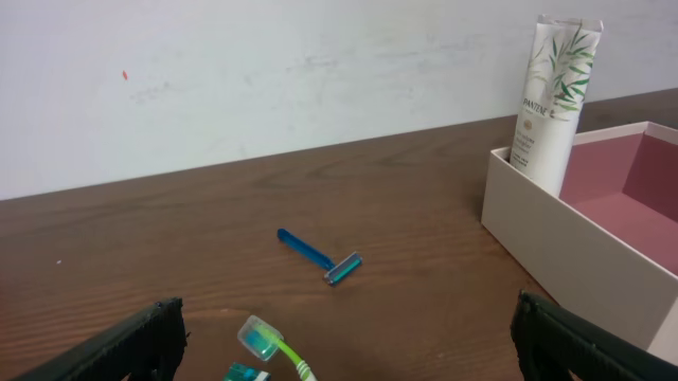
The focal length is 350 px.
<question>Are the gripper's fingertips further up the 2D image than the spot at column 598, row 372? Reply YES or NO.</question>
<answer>YES</answer>
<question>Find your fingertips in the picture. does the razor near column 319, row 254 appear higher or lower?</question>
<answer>higher</answer>
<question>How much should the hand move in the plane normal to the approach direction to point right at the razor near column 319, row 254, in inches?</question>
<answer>0.9 in to the left, 5.7 in down</answer>
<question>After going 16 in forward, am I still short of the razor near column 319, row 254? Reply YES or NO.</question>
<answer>NO</answer>
